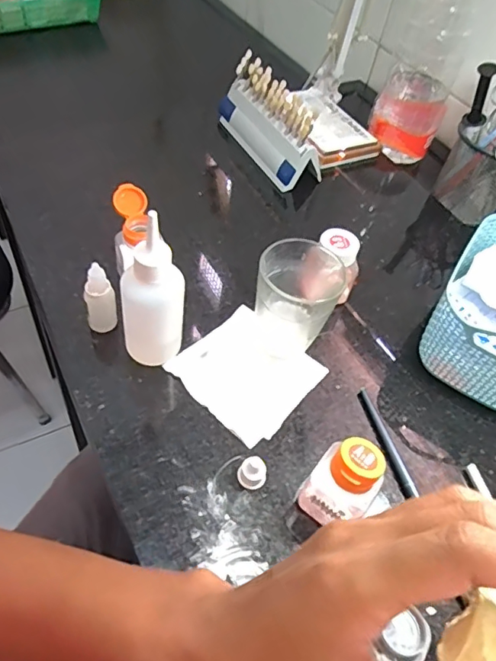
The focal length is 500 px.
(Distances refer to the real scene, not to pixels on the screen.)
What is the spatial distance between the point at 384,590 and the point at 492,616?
1.27 inches

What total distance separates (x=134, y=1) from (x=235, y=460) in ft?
3.59

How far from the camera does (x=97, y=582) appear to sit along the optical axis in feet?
0.84

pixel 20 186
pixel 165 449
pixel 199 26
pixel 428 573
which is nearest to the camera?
pixel 428 573

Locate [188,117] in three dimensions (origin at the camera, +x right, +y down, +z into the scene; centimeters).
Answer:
(-15.0, -53.9, 123.7)

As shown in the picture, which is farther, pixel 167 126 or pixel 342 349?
pixel 167 126

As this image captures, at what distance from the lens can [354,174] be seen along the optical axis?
2.301 ft

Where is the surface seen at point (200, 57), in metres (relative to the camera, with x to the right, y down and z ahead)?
(-0.113, -0.639, 1.144)

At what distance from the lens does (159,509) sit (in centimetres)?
35.3

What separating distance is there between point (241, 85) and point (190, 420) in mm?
450

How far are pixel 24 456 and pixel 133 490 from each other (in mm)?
912

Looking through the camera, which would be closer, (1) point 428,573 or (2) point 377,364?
(1) point 428,573

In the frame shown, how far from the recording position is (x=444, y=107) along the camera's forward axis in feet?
2.11

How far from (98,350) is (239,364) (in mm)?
124

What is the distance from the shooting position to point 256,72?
1.982ft

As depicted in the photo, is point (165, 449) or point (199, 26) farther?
point (199, 26)

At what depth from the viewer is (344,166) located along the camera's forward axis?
648mm

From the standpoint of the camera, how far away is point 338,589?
6.49 inches

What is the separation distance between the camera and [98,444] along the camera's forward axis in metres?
0.38

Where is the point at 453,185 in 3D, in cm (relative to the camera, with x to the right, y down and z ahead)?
(24.7, -17.5, 61.0)

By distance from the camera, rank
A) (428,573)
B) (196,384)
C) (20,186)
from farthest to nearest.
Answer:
(20,186) > (196,384) > (428,573)

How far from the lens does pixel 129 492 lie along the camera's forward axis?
1.172 ft

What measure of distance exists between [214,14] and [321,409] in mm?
1068
